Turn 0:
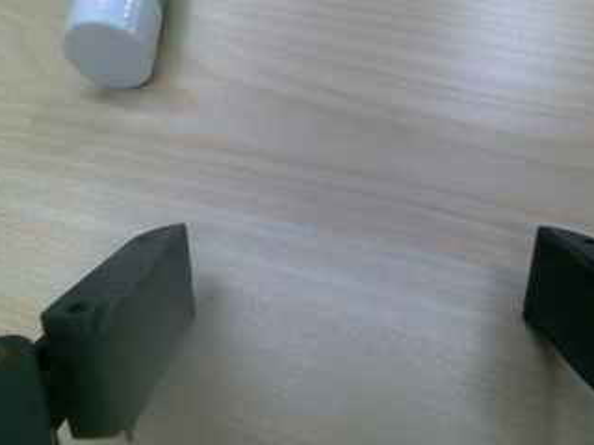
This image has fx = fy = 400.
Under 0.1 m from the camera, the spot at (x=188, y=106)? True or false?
False.

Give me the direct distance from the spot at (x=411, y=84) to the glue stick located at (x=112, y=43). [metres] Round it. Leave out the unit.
0.10

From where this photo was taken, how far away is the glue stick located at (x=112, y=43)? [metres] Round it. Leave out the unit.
0.13

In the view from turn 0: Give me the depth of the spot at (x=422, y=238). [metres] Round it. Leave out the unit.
0.12

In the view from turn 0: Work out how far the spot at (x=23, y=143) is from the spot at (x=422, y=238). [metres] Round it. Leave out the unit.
0.13

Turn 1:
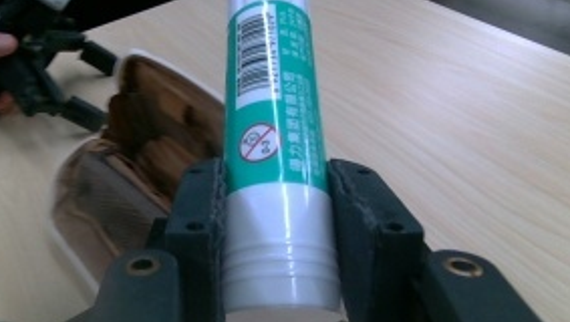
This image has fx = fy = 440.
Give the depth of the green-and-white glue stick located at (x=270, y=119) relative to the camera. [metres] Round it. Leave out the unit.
0.11

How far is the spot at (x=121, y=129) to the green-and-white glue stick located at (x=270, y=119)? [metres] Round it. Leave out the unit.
0.22

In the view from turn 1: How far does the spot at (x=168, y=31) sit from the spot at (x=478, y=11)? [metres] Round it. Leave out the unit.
1.44

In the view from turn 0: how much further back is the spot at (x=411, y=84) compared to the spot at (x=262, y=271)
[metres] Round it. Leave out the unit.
0.03

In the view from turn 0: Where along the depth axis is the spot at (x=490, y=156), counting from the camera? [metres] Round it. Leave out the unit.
0.13

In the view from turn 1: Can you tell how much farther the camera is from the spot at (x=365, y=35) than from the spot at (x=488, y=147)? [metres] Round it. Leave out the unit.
0.14

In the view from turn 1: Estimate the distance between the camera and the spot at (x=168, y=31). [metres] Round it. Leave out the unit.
0.54

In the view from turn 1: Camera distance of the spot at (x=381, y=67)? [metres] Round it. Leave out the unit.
0.48

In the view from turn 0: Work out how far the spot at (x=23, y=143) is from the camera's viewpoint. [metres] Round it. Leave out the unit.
0.14

